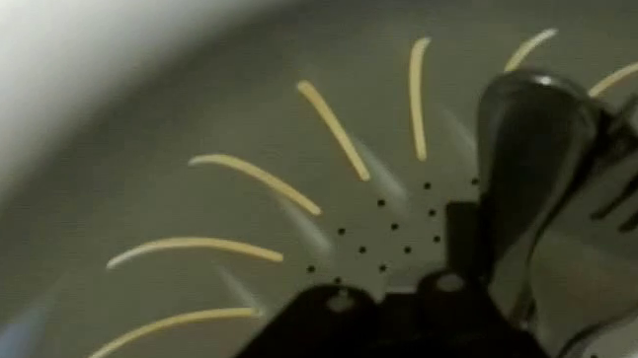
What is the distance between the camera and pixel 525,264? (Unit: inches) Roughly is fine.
6 inches
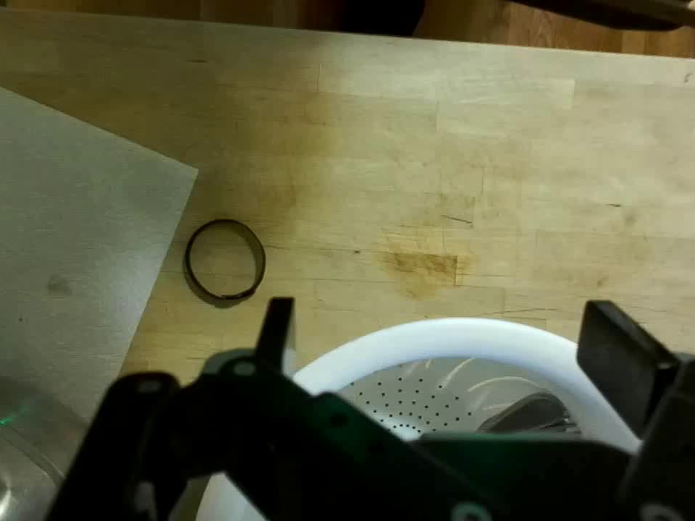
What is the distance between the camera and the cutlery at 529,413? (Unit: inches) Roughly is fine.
13 inches
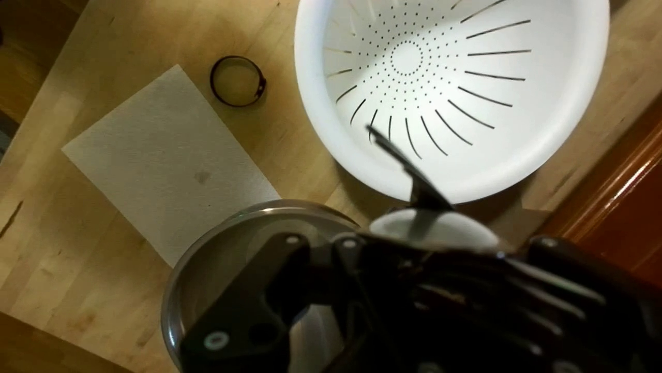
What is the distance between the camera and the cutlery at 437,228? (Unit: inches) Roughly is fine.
5 inches
